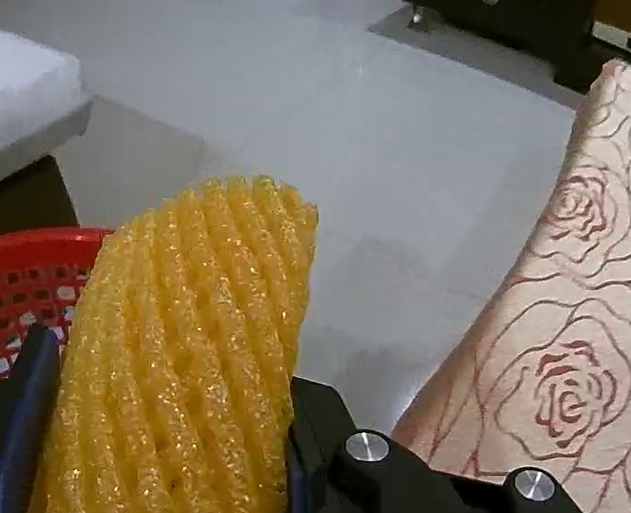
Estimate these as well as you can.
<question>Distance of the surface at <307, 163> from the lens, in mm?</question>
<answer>approximately 1061 mm</answer>
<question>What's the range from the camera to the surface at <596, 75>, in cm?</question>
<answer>approximately 122.0 cm</answer>
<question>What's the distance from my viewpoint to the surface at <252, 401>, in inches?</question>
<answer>approximately 3.7 in</answer>
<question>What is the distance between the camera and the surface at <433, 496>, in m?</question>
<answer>approximately 0.074 m</answer>
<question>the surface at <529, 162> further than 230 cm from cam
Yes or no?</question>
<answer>no</answer>
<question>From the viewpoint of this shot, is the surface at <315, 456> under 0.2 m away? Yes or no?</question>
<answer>yes</answer>
